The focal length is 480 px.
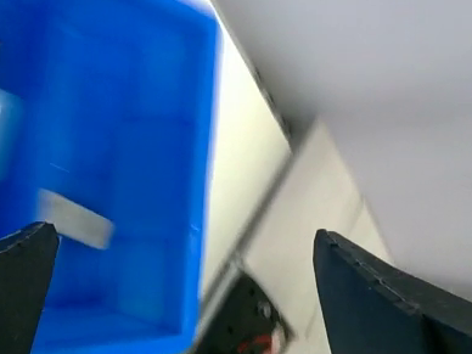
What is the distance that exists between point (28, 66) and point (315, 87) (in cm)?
30.4

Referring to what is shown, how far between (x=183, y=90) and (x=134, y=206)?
3.23 inches

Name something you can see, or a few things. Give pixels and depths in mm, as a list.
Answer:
- blue tray [139,131]: 317 mm

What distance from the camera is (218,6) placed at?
458mm

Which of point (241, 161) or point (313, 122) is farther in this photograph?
point (313, 122)

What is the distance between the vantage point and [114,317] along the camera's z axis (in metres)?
0.285

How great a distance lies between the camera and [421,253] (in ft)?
2.019

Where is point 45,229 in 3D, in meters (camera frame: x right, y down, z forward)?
(-0.059, 0.016, 0.144)

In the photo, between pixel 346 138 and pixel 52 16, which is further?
pixel 346 138

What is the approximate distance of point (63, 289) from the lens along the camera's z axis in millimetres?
294

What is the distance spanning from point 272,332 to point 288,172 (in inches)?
6.12

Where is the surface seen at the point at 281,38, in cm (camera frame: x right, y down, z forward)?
(4.3, -13.3, 46.6)

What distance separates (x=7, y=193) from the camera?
10.45 inches

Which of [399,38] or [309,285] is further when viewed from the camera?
[309,285]

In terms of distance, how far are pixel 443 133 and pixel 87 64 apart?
33.4 centimetres

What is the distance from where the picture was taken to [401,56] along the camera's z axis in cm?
42.6

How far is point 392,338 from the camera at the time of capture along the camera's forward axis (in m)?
0.090

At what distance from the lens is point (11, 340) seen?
0.114m
